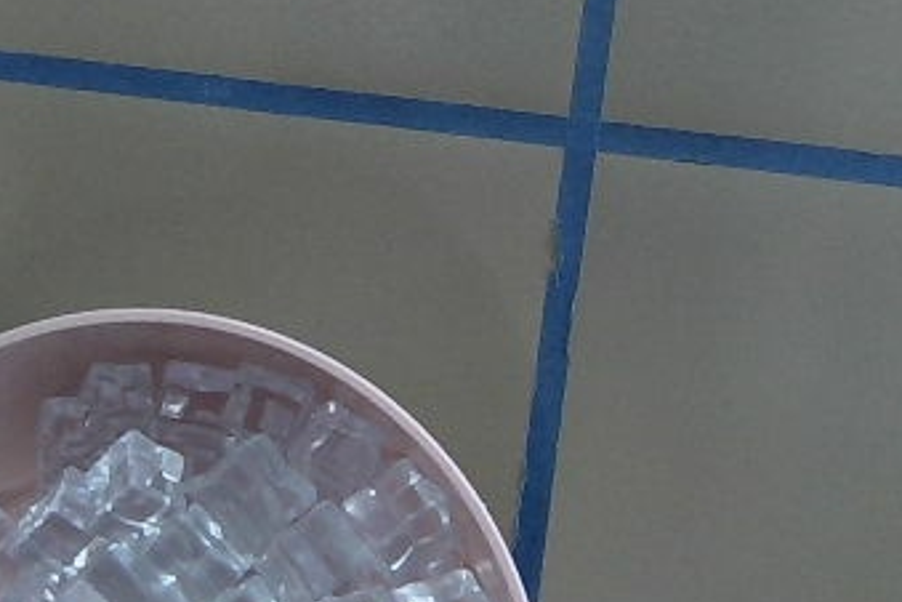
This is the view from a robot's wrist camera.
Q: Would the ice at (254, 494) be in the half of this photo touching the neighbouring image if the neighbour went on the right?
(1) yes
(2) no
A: 2
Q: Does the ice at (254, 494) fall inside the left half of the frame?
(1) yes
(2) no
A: 1
